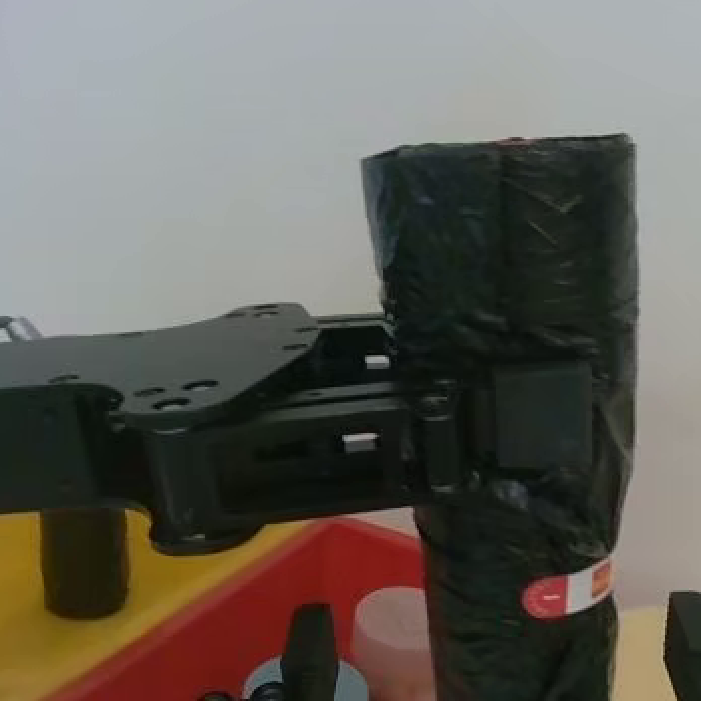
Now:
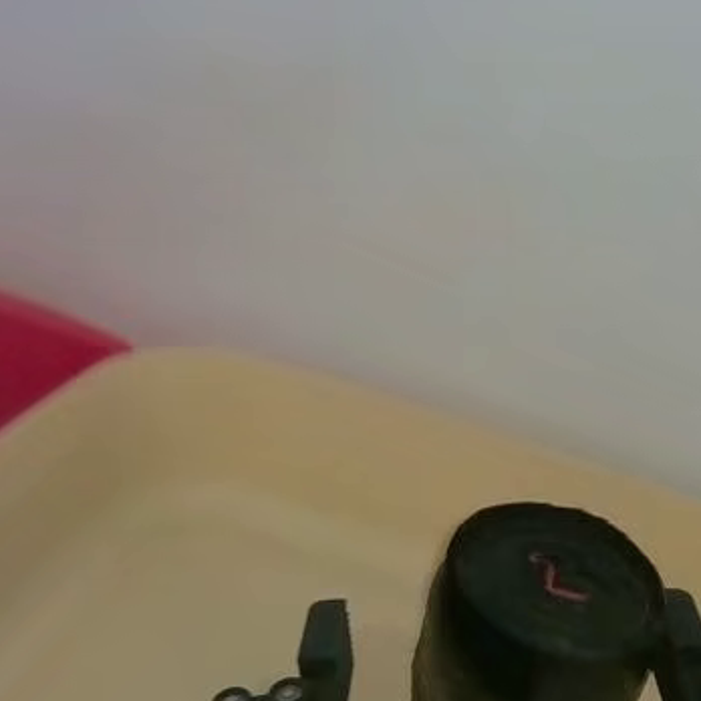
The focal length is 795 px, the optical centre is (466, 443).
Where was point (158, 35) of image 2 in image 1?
hidden
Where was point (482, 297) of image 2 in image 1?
out of view
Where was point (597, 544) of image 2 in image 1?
on the gripper
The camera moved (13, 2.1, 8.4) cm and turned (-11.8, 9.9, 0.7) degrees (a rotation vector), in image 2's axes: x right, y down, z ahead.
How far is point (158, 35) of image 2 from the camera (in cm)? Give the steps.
Same point in image 1: hidden, so can't triangulate
Depth ≈ 35.1 cm
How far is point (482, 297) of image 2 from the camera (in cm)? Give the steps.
Same point in image 1: out of view, so can't triangulate
Depth ≈ 37.8 cm
